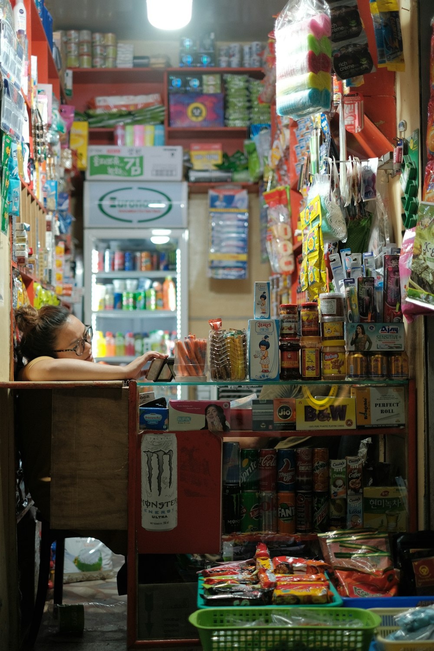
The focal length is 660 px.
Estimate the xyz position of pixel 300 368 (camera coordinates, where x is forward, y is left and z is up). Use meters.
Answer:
(2.72, -0.34, -0.18)

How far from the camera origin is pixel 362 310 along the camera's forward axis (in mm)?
2770

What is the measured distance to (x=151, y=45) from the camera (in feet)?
21.2

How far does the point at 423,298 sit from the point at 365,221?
84 centimetres

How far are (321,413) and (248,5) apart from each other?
438 centimetres

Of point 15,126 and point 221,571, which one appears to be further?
point 15,126

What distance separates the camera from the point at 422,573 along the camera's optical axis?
223cm

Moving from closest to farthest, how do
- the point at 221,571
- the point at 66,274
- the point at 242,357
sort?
1. the point at 221,571
2. the point at 242,357
3. the point at 66,274

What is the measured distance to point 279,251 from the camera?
191 inches

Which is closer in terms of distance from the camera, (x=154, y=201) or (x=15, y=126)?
(x=15, y=126)

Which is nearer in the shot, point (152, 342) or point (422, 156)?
point (422, 156)

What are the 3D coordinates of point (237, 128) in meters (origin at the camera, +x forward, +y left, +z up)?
(6.20, -0.19, 1.86)

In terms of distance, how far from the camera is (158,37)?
6.41m

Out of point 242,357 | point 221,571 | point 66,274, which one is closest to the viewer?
point 221,571

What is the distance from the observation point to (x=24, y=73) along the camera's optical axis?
3232mm

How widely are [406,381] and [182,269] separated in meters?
3.57

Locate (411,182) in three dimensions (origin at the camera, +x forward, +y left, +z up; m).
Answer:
(2.68, -0.79, 0.59)

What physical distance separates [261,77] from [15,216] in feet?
13.3

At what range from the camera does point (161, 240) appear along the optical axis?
6023 mm

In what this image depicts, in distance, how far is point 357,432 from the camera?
2705 millimetres

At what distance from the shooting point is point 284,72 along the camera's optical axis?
9.43 feet

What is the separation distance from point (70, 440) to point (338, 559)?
3.61 feet

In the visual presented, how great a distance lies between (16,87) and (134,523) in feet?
6.21
